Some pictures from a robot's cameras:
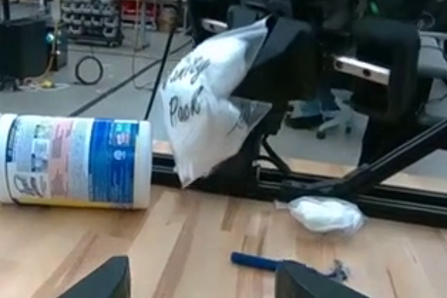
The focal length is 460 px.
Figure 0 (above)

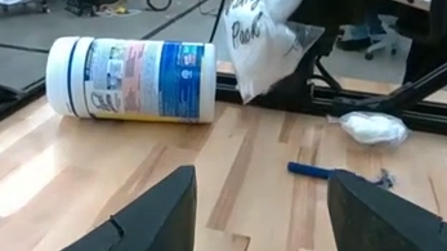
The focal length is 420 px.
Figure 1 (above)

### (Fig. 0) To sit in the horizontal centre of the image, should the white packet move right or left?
Left.

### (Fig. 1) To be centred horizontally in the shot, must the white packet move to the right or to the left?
Left.

